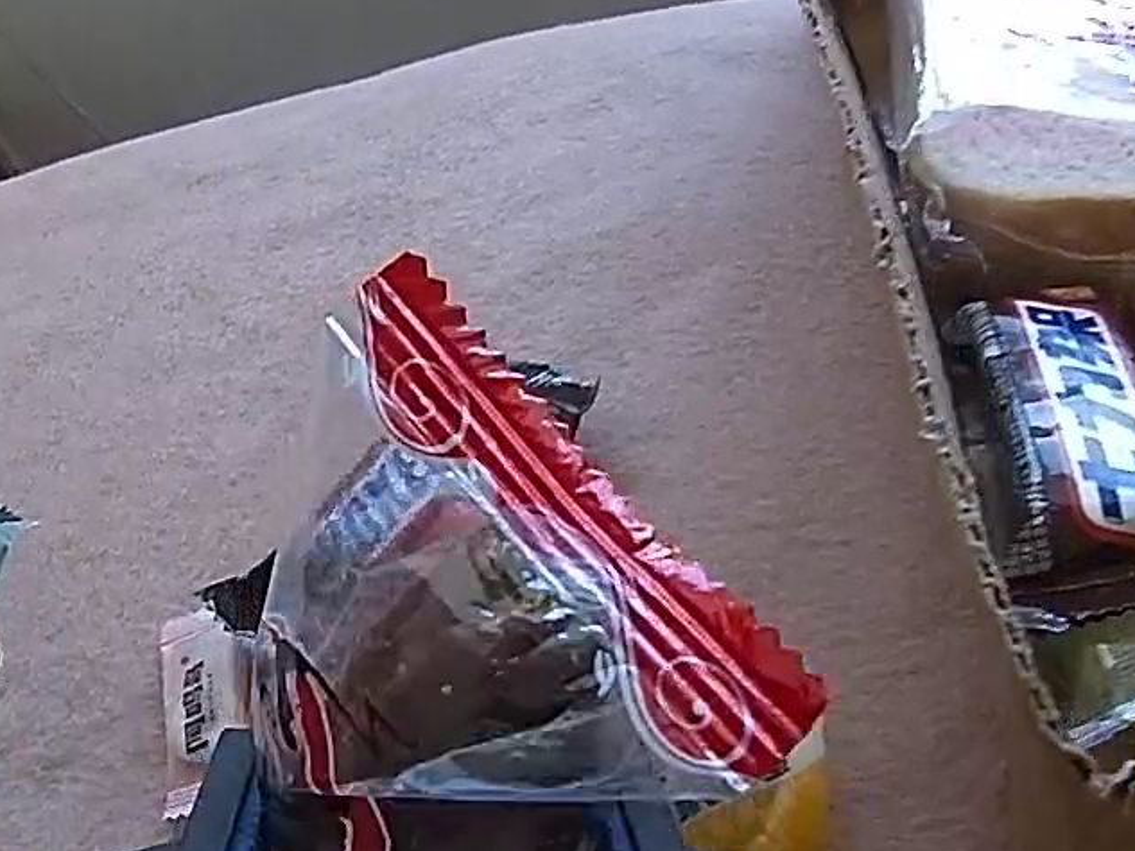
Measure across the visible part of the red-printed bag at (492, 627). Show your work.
True size ~ 4.6 cm
Edges: (272, 835), (626, 502)
Size in pixels = sqrt((626 - 272)**2 + (835 - 502)**2) = 486 px
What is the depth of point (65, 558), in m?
0.265
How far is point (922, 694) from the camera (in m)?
0.165
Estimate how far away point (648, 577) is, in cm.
9.2
